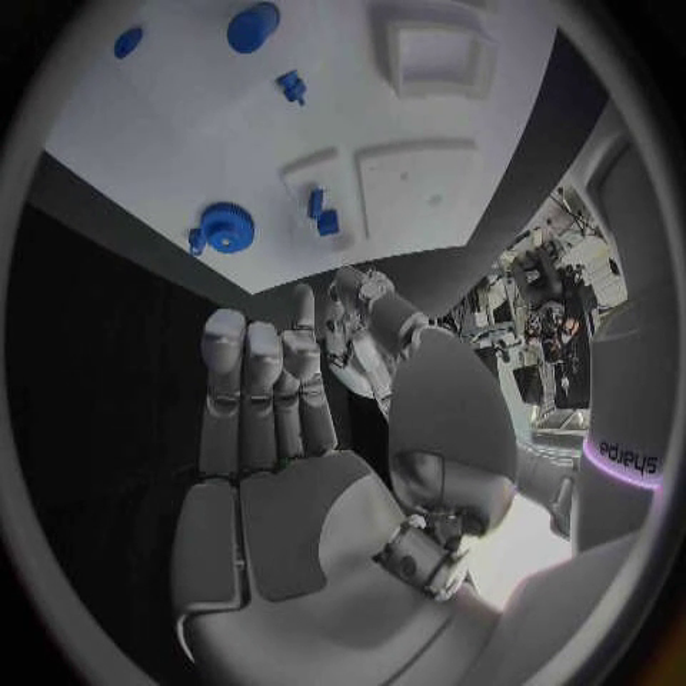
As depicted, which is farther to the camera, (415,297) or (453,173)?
(415,297)

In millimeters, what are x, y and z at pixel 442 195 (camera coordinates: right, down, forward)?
(113, -128, 167)

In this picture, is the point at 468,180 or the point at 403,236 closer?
the point at 468,180

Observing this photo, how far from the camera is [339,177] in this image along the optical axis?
6.00 inches

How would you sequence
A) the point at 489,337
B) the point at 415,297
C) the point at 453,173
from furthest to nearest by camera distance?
the point at 489,337 > the point at 415,297 > the point at 453,173

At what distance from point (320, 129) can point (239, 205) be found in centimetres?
10.5

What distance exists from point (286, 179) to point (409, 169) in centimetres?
11.1

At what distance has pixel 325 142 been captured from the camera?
4.90 inches

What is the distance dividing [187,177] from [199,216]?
0.047 meters

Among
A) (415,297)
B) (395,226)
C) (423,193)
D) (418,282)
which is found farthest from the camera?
(415,297)

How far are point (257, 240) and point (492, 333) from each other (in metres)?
1.487

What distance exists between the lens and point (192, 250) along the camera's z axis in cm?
17.7

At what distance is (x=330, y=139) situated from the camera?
122 mm

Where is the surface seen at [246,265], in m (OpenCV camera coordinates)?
(-0.139, -0.095, 0.266)

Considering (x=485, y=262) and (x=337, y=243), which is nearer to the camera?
(x=337, y=243)

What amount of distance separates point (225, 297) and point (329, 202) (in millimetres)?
299

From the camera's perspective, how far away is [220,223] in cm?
16.7

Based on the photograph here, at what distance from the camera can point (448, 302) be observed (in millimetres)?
516

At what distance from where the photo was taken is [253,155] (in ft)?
0.403

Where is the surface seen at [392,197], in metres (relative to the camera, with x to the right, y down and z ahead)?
(0.057, -0.121, 0.176)

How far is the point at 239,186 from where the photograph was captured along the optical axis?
0.480ft

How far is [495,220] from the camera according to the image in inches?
7.95

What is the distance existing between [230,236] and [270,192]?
5.7cm
